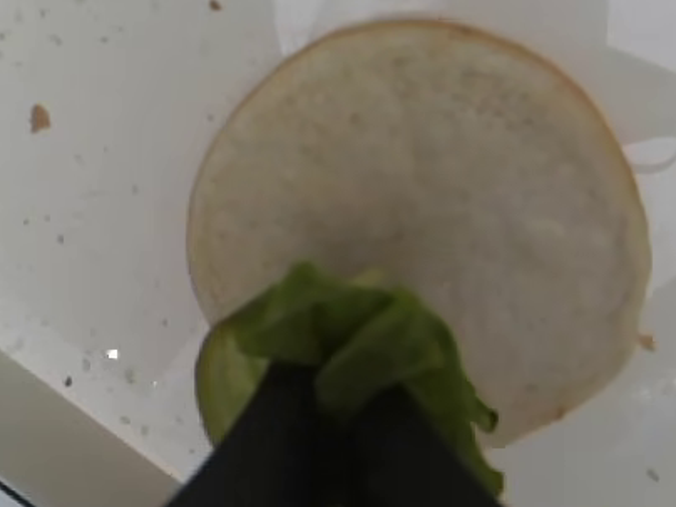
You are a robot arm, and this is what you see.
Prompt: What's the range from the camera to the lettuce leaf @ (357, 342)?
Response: Its depth is about 4.2 inches.

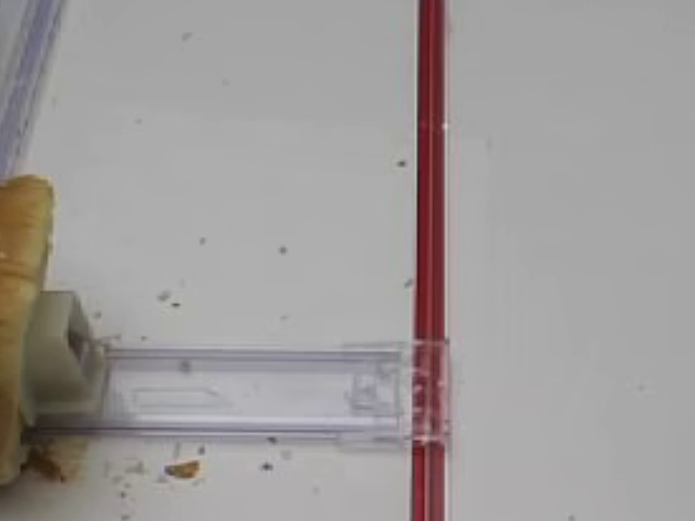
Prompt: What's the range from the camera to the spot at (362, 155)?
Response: Its depth is about 19.0 inches.

